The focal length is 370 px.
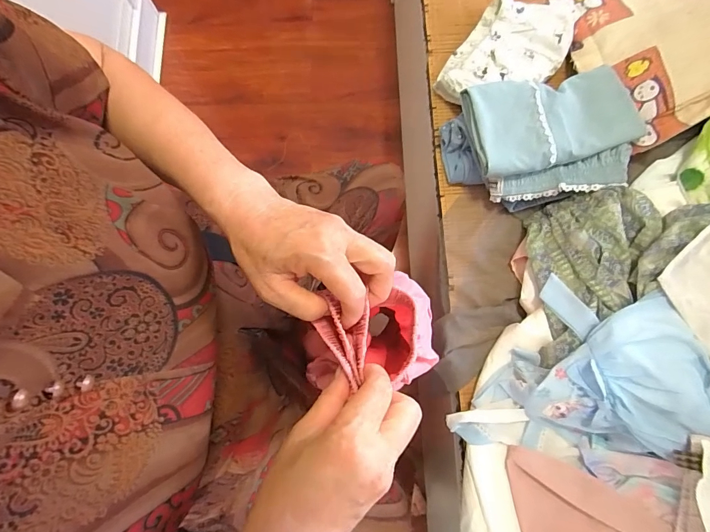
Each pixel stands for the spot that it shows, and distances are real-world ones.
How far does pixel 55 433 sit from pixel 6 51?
21.5cm

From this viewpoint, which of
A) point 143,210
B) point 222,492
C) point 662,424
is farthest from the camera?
point 662,424

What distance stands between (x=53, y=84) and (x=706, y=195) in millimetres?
741

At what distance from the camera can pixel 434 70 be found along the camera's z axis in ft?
2.293

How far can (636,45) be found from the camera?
632 millimetres

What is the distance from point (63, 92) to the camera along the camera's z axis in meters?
0.246

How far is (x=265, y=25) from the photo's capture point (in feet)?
3.964

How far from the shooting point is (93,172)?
0.757ft

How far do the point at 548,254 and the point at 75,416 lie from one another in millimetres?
601

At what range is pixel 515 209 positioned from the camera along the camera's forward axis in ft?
2.106

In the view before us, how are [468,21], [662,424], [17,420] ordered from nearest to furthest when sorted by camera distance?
[17,420] < [662,424] < [468,21]

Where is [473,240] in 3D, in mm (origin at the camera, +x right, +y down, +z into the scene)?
(208, -45, 652)

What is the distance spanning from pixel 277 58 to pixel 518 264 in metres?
1.009

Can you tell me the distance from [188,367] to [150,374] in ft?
0.085

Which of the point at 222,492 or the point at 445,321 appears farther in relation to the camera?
the point at 445,321

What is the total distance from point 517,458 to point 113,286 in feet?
1.919

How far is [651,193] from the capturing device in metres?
0.572

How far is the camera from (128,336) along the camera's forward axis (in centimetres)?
24.0

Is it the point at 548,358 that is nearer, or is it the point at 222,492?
the point at 222,492

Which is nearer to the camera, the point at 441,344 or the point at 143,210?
the point at 143,210

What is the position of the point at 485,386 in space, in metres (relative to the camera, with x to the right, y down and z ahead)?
(0.203, 0.188, 0.582)

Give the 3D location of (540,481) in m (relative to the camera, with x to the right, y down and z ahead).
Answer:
(0.271, 0.315, 0.544)

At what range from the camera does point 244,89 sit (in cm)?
109.7
